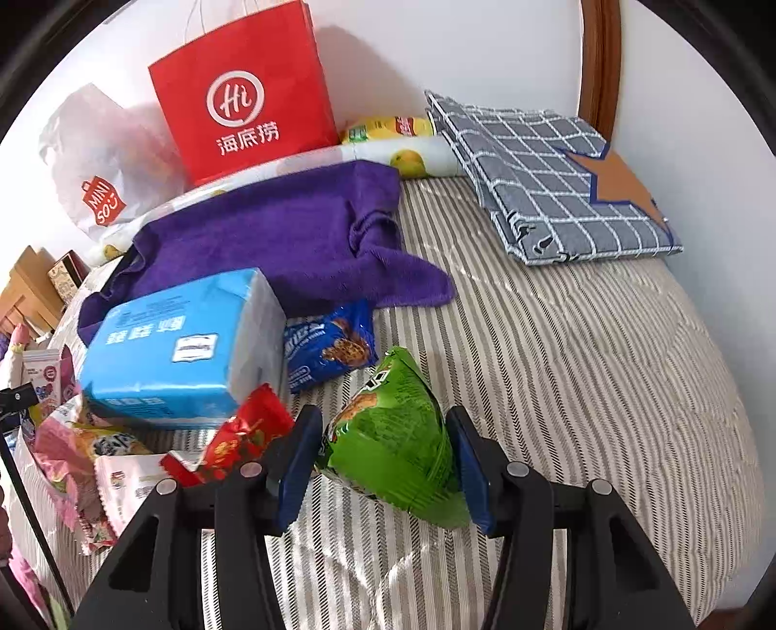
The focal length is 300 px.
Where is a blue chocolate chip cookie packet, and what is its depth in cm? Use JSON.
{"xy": [335, 344], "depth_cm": 17.7}
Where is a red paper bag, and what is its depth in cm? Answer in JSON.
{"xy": [249, 123], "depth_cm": 28.9}
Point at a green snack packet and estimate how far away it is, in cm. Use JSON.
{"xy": [386, 445], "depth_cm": 8.7}
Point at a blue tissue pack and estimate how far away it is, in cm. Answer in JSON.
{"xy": [176, 357], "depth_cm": 12.5}
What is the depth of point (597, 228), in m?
0.21
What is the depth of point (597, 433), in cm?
13.6
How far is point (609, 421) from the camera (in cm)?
13.8
